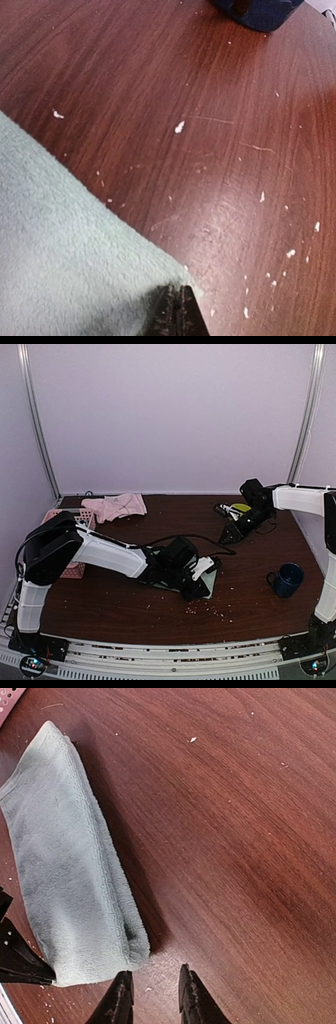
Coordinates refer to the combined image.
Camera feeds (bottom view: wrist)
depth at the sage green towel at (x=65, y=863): 0.199 meters
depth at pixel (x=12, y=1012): 0.254 meters
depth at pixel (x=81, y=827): 0.186 meters
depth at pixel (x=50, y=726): 0.196 meters
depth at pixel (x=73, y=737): 0.228 meters
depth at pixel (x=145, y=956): 0.162 meters
